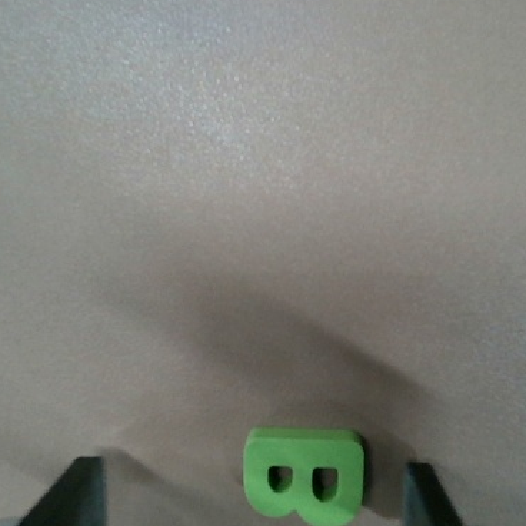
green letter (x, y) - (306, 476)
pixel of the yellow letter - Yellow letter not found.
